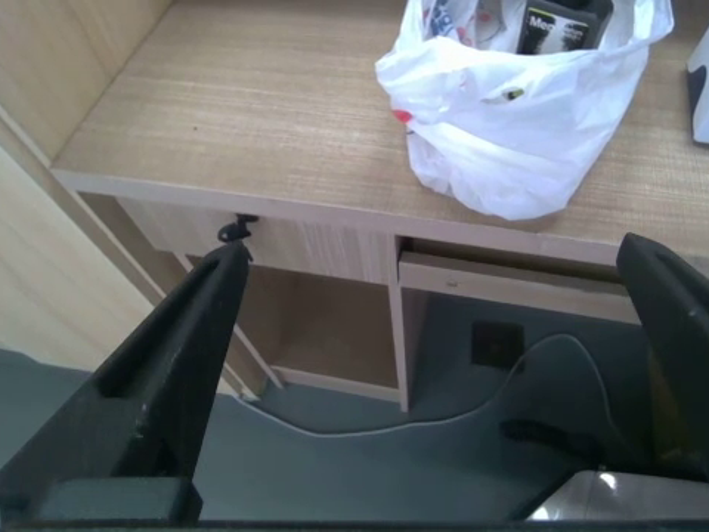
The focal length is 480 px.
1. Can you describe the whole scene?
A light wooden desk with a drawer, an open compartment and a pull-out shelf stands on a grey floor. A full white plastic bag sits on top, and a pale cable runs along the floor below. Dark gripper fingers reach in from the left and right edges.
2. what is distance between the bag at (519, 104) and the spot at pixel (414, 489)
I need it in millimeters. No need to be exact. Use a full sentence.
The segment joining the bag at (519, 104) and the spot at pixel (414, 489) has a length of 776 millimeters.
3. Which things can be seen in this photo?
Desk, white plastic bag, drawer, open compartment, pale cable, dark gripper fingers
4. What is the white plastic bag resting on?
The white plastic bag is resting on the wooden desk top.
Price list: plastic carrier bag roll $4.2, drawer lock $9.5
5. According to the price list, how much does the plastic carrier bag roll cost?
$4.2
